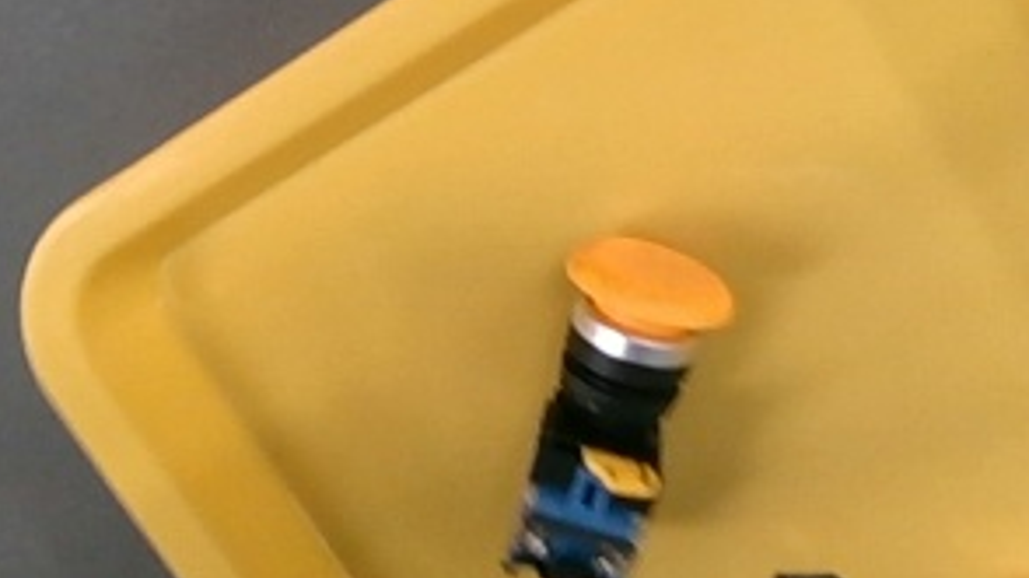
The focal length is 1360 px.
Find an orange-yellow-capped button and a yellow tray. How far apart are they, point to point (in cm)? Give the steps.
Orange-yellow-capped button: at (649, 289), depth ~ 30.3 cm
Yellow tray: at (859, 43), depth ~ 31.0 cm
Gap in the image plane ~ 7.4 cm
Depth gap = 31.0 - 30.3 = 0.7 cm
Straight-line distance = sqrt(gap in the image plane**2 + depth gap**2) = sqrt(7.4**2 + 0.7**2) = 7.4 cm
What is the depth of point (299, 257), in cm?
34.5
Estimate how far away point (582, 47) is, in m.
0.320
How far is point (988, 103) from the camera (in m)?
0.308
